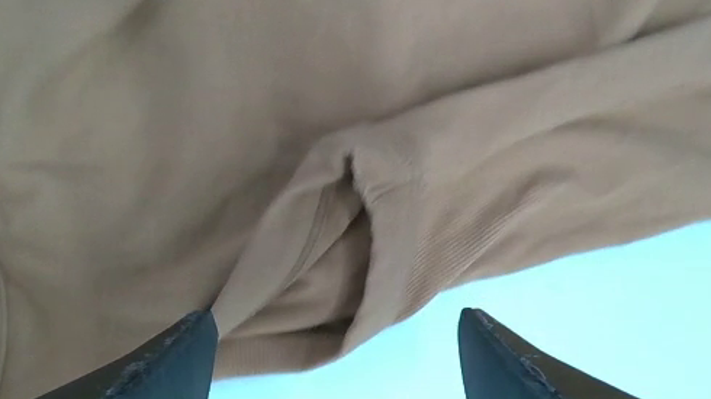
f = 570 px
Which way is the cloth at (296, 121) from the fingertips, left or right, and how far?
1.5 centimetres left
Project the fingertip-to-cloth vector onto the approach axis: how long is it?
9.1 centimetres
